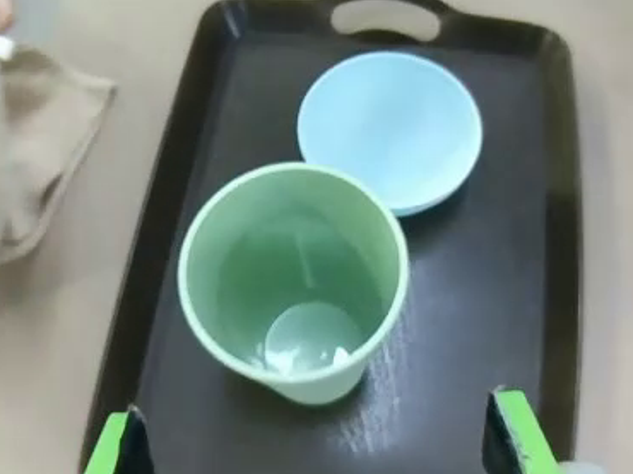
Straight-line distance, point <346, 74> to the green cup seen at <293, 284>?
Close to 14.3 cm.
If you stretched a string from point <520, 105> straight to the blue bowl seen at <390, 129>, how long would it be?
About 12.9 cm.
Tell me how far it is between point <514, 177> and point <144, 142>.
27.0 cm or so.
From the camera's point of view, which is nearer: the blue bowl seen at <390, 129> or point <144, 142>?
Looks like the blue bowl seen at <390, 129>.
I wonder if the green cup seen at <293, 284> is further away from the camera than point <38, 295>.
No
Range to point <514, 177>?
The camera is 42.0 cm from point <514, 177>.
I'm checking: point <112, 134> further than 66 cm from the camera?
No
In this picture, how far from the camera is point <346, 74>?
Roughly 39.5 cm from the viewpoint.
